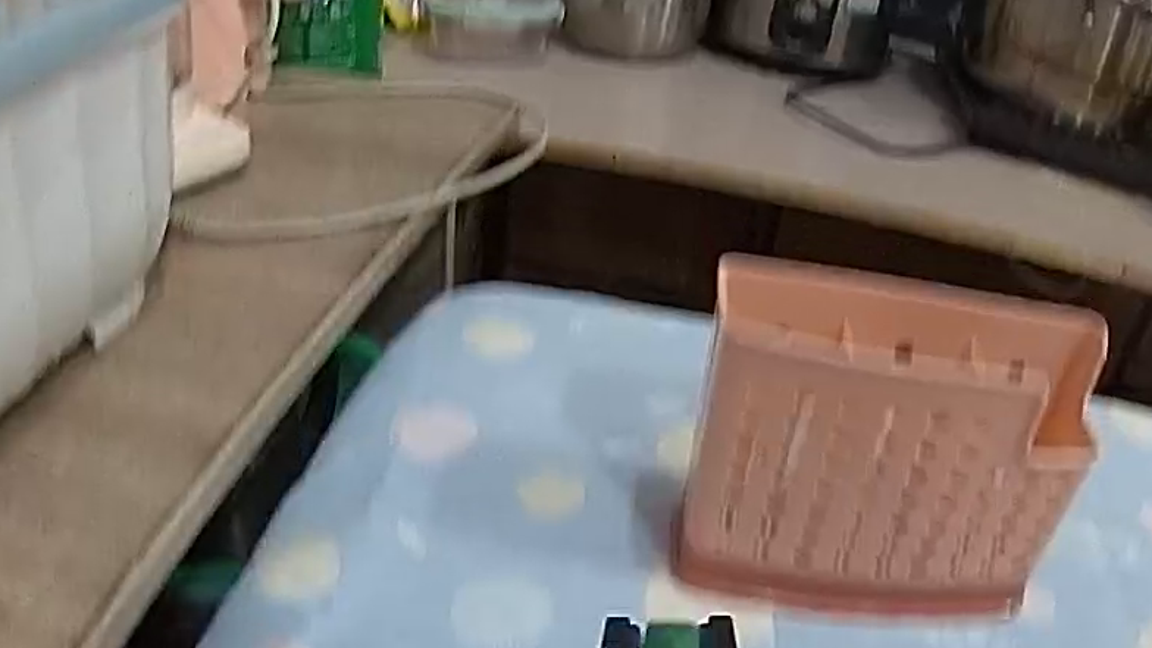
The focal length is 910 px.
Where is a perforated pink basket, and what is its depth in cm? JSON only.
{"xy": [898, 444], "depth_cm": 36.9}
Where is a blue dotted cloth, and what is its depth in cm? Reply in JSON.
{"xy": [425, 597], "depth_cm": 39.9}
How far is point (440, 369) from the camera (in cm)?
53.6
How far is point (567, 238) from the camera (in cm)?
93.2
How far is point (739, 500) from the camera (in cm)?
39.6
